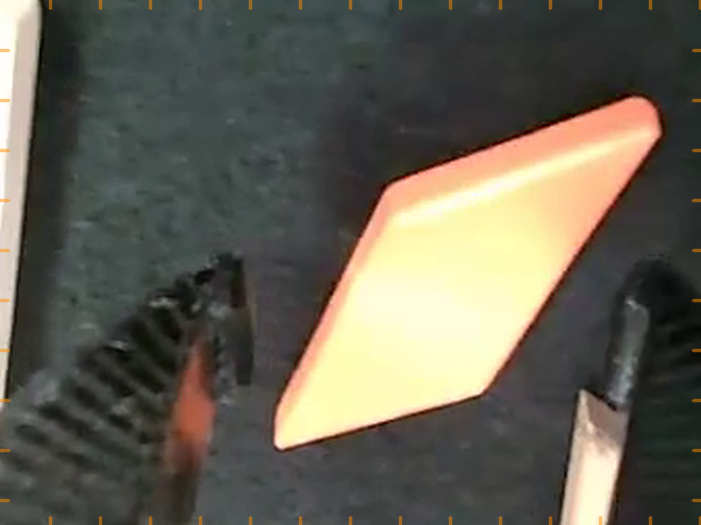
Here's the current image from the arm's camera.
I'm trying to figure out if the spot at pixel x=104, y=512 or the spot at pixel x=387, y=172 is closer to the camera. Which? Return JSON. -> {"result": "spot at pixel x=104, y=512"}
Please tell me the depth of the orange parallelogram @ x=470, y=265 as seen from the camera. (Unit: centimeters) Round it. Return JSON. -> {"result_cm": 13}
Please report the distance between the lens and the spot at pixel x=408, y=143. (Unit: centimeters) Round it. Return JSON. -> {"result_cm": 12}
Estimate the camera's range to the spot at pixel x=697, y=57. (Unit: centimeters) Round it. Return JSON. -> {"result_cm": 11}
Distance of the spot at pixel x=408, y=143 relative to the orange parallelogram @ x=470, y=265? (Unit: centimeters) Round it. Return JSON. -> {"result_cm": 2}
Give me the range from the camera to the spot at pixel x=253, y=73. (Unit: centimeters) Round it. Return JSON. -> {"result_cm": 12}
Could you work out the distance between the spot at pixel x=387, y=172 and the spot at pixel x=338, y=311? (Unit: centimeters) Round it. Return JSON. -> {"result_cm": 2}
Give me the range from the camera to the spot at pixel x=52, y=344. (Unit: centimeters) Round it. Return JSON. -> {"result_cm": 15}
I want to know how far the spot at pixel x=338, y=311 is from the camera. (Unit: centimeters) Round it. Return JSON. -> {"result_cm": 13}
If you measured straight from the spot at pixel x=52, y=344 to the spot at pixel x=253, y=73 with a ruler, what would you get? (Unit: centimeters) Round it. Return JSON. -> {"result_cm": 6}
